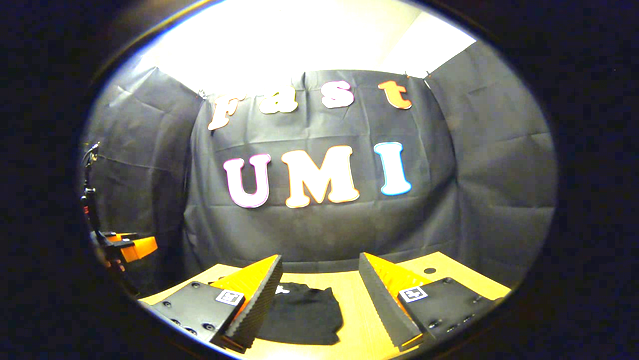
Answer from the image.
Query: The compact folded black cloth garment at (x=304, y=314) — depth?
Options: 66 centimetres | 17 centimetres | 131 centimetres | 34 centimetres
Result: 34 centimetres
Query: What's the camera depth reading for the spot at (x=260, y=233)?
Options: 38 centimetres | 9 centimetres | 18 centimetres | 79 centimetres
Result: 79 centimetres
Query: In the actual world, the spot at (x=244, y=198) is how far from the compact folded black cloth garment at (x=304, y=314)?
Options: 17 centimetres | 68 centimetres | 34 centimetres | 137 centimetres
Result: 68 centimetres
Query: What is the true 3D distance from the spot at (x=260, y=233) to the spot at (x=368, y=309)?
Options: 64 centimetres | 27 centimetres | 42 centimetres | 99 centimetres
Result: 64 centimetres
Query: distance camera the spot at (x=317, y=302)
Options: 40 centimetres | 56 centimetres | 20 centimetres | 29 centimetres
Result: 40 centimetres
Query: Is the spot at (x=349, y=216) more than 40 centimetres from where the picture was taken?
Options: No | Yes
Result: Yes
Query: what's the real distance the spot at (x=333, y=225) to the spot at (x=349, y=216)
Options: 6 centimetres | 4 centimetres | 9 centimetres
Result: 9 centimetres
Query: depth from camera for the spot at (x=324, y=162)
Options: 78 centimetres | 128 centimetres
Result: 78 centimetres
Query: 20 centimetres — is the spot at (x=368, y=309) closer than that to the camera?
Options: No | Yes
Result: No
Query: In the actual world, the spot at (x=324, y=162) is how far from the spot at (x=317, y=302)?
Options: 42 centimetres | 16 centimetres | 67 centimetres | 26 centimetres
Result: 67 centimetres
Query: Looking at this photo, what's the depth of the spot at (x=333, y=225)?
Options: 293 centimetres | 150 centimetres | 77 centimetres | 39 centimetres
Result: 77 centimetres
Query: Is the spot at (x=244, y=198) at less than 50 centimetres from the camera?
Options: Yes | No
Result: No
